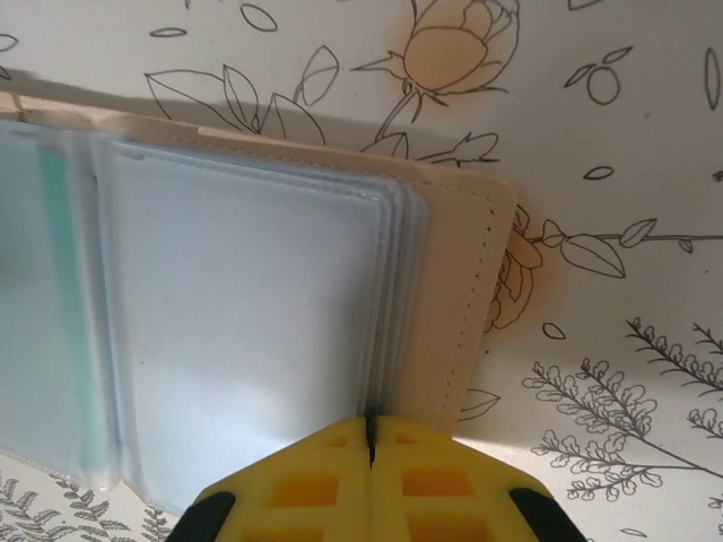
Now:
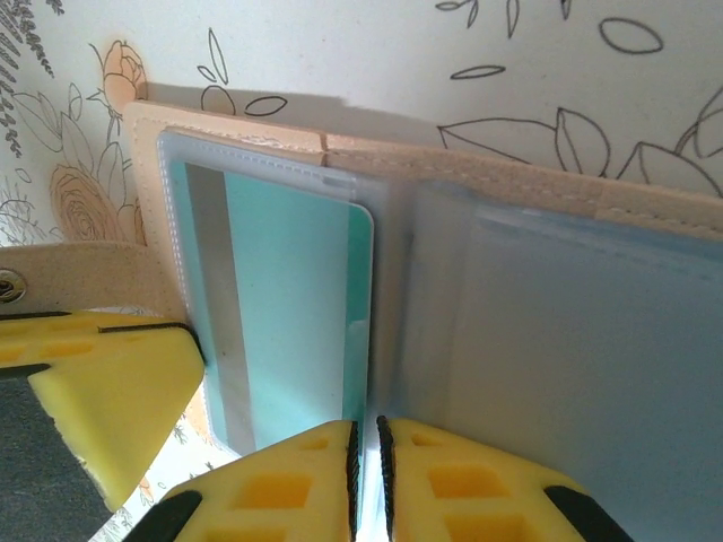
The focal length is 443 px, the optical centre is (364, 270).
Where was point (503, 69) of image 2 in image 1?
[185, 32]
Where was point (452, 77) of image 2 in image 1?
[151, 34]
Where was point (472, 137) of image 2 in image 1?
[169, 83]
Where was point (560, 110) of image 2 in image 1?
[225, 66]
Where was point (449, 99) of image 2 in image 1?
[150, 52]
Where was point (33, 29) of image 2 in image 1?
out of view
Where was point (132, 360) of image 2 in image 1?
out of view
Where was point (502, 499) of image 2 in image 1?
on the gripper
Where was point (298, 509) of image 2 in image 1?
on the gripper
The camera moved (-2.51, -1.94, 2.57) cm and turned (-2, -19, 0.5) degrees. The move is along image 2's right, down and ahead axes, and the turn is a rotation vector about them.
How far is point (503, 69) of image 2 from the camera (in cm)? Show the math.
Match in image 1: (185, 32)
Lens distortion: small
Corrected for the turn = (185, 32) rotated by (2, 19, -0.5) degrees = (337, 31)
Parallax in x = 337 − 503 = -166 px
Pixels from centre = 337 − 364 = -27 px
Depth = (focal length × move right − pixels from centre × move ahead) / parallax = (443 × (-2.51) − (-27) × 2.57) / (-166) = (-1111.93 − (-69.39)) / (-166) = -1042.54 / (-166) = 6.3 cm
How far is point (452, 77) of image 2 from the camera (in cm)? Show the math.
Match in image 1: (151, 34)
Lens distortion: small
Corrected for the turn = (151, 34) rotated by (2, 19, -0.5) degrees = (308, 38)
Parallax in x = 308 − 452 = -144 px
Pixels from centre = 308 − 364 = -56 px
Depth = (focal length × move right − pixels from centre × move ahead) / parallax = (443 × (-2.51) − (-56) × 2.57) / (-144) = (-1111.93 − (-143.92)) / (-144) = -968.01 / (-144) = 6.7 cm
